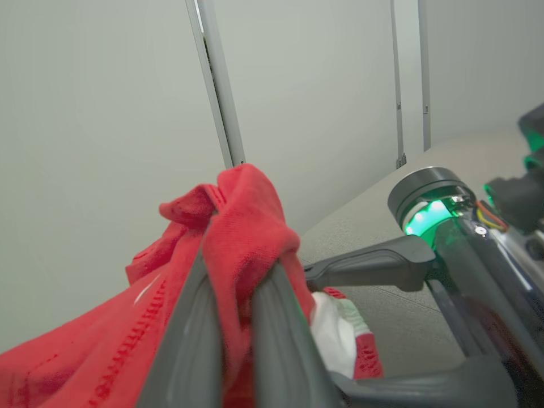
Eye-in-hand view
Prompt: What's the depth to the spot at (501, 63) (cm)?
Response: 104.8

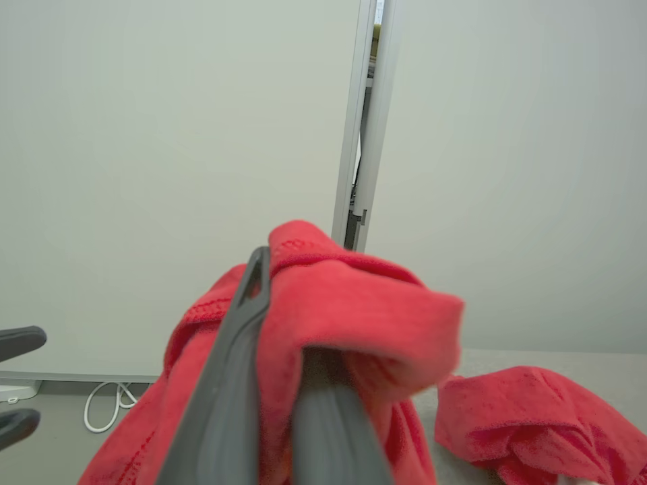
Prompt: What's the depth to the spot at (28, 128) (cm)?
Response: 52.2

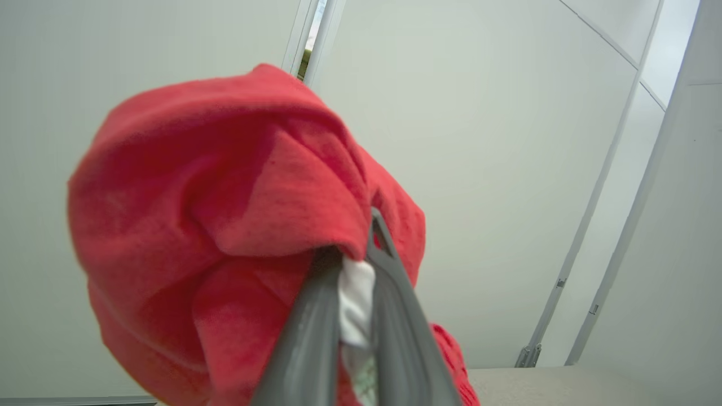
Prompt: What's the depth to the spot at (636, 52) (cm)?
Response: 83.4

